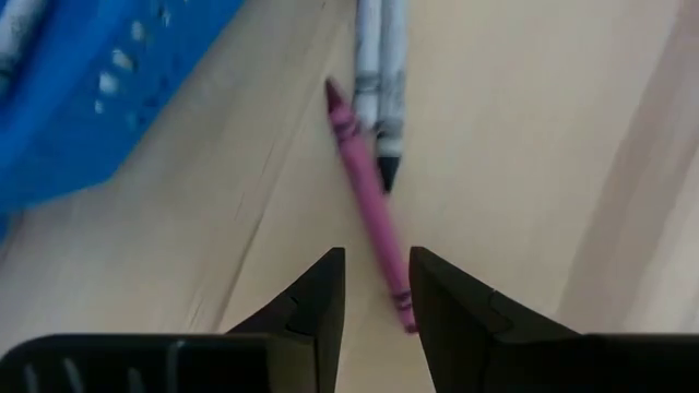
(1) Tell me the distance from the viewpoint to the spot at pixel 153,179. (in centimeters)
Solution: 12.3
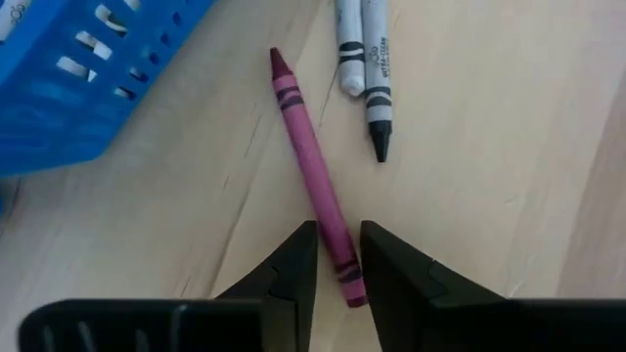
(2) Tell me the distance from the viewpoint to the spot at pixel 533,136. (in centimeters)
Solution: 10.9
